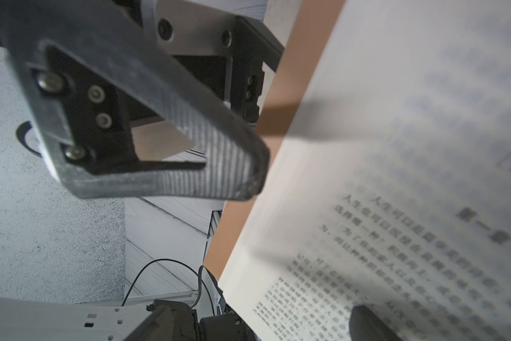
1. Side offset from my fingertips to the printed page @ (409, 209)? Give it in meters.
0.049 to the right
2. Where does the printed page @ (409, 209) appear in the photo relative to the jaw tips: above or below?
above
